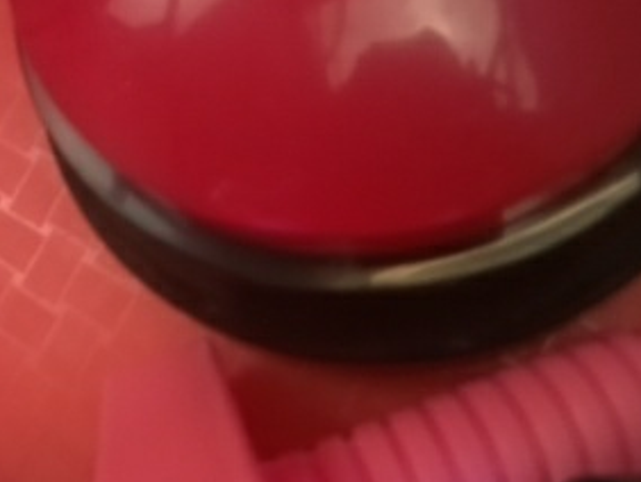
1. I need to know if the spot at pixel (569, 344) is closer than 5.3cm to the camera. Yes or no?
no
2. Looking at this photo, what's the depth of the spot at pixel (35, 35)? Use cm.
Around 6.9cm.
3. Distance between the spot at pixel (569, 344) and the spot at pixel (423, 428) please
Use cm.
Somewhere around 2.4cm.
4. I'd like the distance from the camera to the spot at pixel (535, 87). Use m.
0.060m, roughly.
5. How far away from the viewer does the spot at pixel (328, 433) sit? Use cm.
About 9.0cm.
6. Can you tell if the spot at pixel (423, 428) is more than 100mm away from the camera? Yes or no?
no
